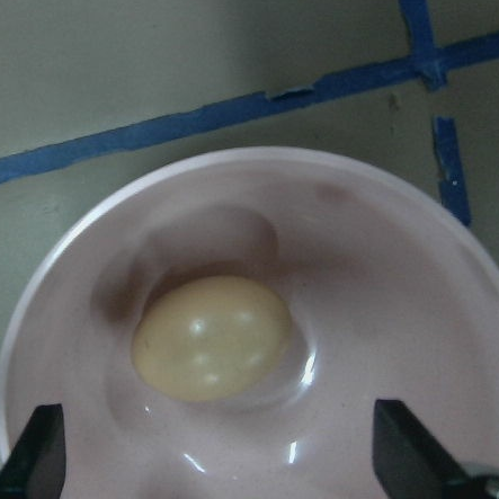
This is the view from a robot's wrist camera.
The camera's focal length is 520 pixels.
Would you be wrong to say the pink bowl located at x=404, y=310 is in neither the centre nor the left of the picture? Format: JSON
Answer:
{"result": "no"}
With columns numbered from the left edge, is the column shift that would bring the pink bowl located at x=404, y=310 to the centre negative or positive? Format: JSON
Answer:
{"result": "negative"}
